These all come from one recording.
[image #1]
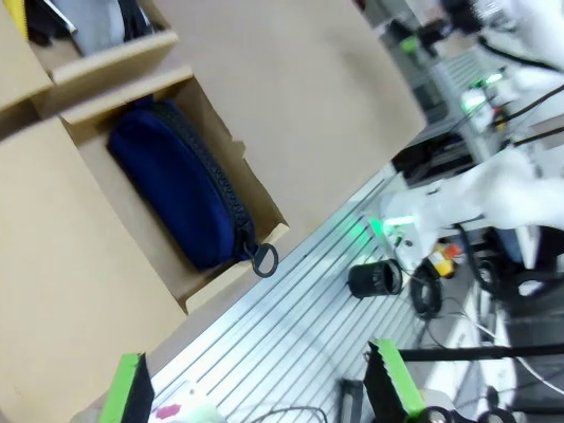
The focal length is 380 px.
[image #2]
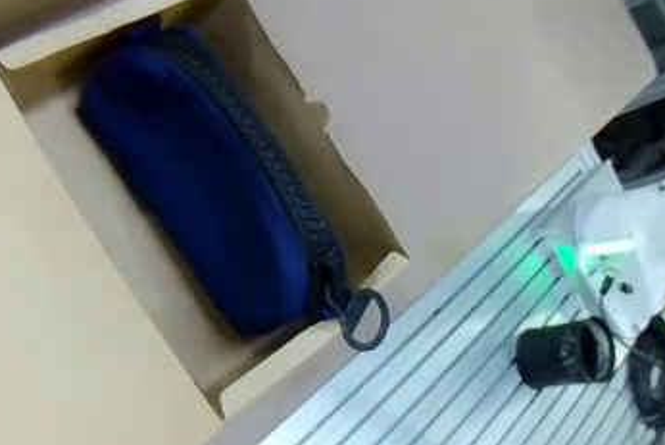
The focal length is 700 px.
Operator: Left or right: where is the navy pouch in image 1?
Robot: left
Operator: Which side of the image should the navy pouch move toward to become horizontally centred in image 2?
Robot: right
